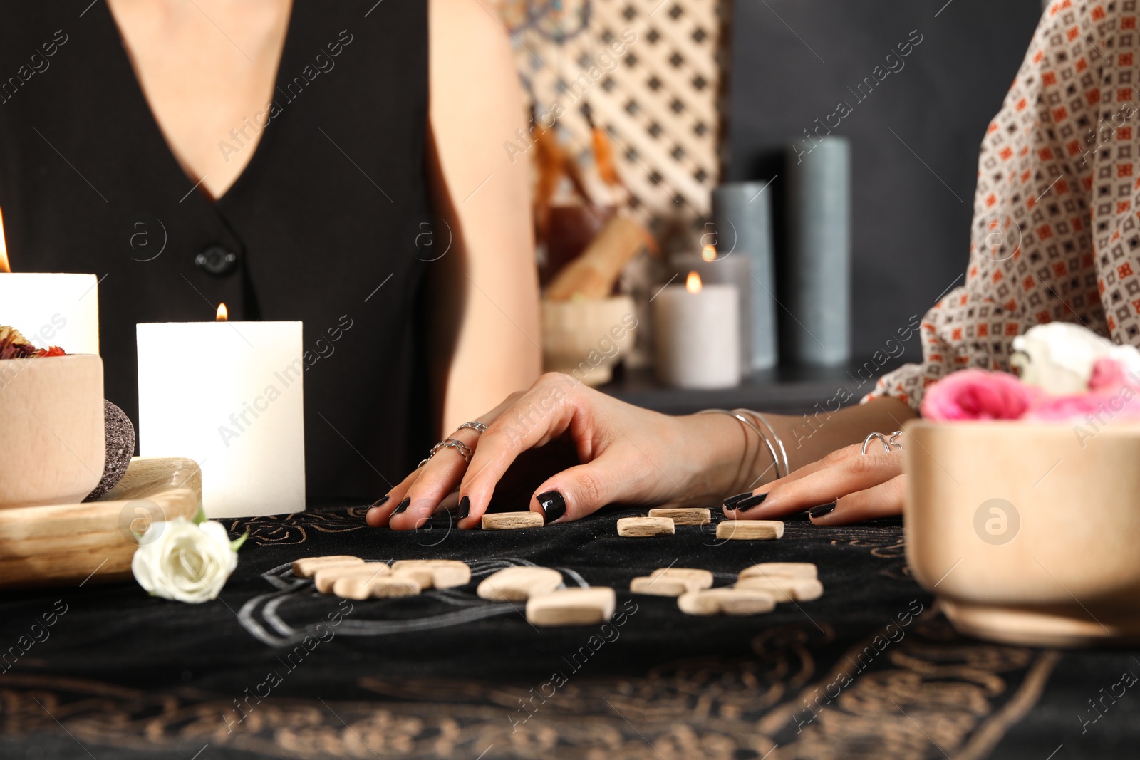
Compute the depth of the silver bracelet located at (757, 434) in camera coordinates. Round it. Use a full sentence.
Answer: The distance between the camera and the silver bracelet located at (757, 434) comes out to 74 cm.
How long is it, the grey candle located at (818, 253)? Round it. Use a full sentence.
Answer: Based on the photo, the length of the grey candle located at (818, 253) is estimated at 21 cm.
For a two-finger grasp, how wide is the wooden bowl located at (587, 336)? Round it. Use a full sentence.
Answer: The wooden bowl located at (587, 336) has a width of 8 cm.
the grey candle located at (818, 253) how wide
Round it. Use a full sentence.
Answer: A gripper closing on the grey candle located at (818, 253) needs an opening of about 6 cm.
what's the real distance the wooden bowl located at (587, 336) to the silver bracelet located at (757, 434)
Round it. Use a full sentence.
Answer: The Euclidean distance from the wooden bowl located at (587, 336) to the silver bracelet located at (757, 434) measures 50 cm.
